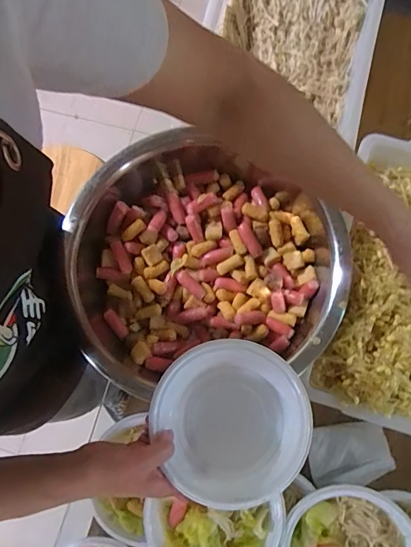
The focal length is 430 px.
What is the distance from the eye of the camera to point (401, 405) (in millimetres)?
544

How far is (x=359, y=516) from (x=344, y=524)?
0.070 feet

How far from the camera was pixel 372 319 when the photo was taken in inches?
22.21

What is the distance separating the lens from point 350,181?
0.401m

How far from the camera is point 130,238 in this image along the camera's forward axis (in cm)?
63.5

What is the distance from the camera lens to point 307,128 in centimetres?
38.0

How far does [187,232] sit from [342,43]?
1.373ft

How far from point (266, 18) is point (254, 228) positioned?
1.234 ft

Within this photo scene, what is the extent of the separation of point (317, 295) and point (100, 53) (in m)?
0.438

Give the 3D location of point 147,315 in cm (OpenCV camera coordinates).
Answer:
(-8.5, 6.3, 63.4)

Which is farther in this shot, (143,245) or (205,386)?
(143,245)

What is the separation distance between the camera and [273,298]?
2.022 ft

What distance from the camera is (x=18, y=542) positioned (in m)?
1.295

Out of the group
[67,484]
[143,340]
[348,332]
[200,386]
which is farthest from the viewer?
[143,340]

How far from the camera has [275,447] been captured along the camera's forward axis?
0.476m

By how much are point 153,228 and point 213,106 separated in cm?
29.5

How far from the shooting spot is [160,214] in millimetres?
662

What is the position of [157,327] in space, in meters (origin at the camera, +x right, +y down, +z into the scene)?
(-0.072, 0.080, 0.640)

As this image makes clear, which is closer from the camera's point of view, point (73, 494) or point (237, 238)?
point (73, 494)

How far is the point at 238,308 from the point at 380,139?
0.326 metres

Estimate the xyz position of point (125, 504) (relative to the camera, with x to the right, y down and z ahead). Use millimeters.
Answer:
(-109, 316, 583)

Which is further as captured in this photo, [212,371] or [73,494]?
[212,371]

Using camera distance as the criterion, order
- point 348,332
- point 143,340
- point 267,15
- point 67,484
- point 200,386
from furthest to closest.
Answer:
point 267,15 > point 143,340 > point 348,332 > point 200,386 > point 67,484
